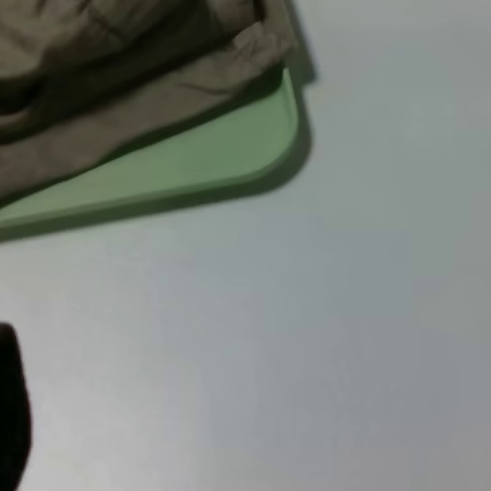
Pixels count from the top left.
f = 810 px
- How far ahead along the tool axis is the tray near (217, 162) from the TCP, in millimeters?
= 278
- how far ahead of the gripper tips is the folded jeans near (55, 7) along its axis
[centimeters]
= 30.0
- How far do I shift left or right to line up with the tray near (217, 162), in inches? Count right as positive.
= -2.3
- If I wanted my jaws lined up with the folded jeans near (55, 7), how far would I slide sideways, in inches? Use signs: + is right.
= -5.4
